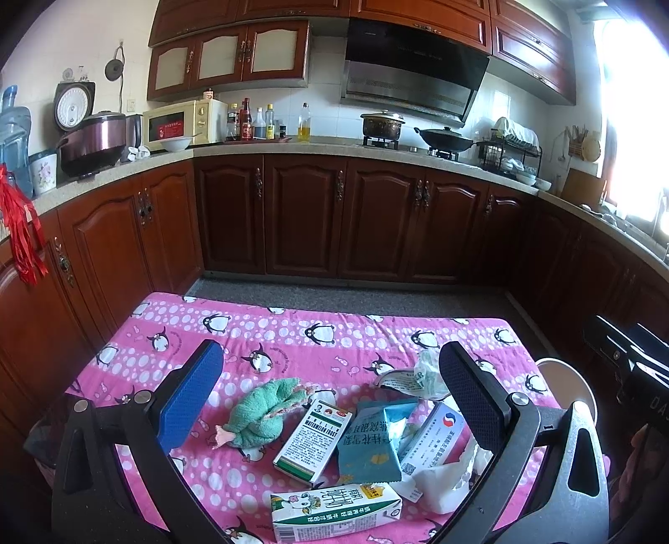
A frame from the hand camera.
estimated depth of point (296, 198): 124.5 centimetres
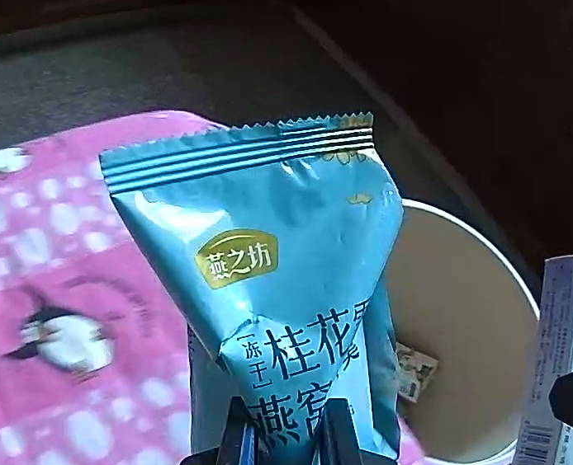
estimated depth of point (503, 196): 112.2 centimetres
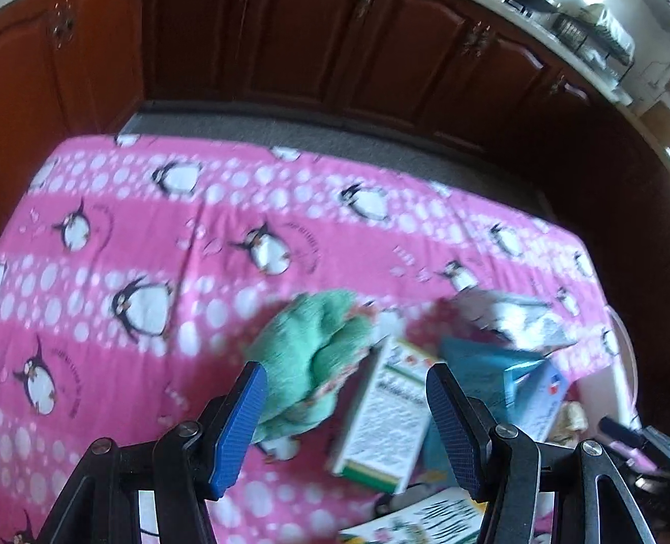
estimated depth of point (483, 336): 27.2 centimetres
